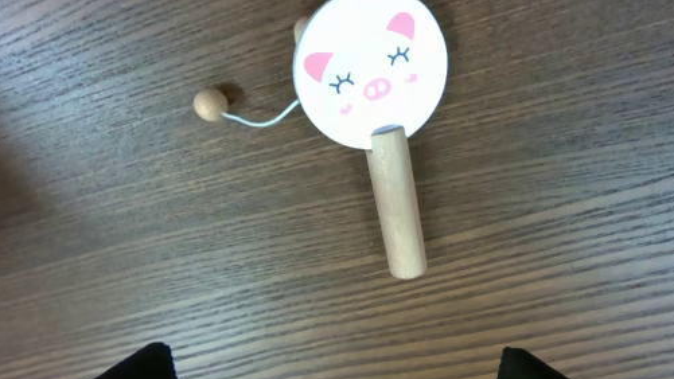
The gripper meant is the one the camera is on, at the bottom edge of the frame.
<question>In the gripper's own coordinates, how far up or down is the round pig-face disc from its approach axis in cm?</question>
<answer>Around 5.7 centimeters up, I think.</answer>
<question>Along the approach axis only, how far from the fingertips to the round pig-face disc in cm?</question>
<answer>It's 7.2 centimeters.</answer>
